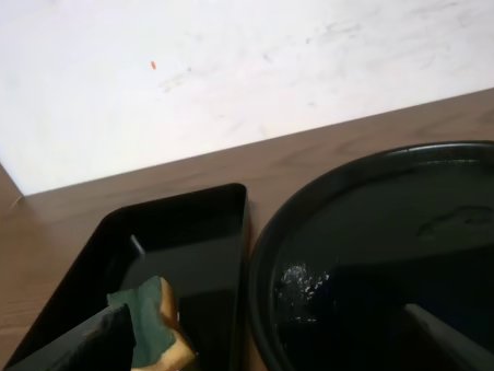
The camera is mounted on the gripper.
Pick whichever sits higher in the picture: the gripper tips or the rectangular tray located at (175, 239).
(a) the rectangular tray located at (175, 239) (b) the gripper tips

a

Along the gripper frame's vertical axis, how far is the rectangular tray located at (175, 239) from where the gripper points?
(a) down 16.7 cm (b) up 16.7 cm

a

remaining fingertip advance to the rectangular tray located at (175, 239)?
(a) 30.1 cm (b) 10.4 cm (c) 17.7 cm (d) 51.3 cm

a

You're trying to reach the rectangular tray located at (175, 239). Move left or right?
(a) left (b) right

a

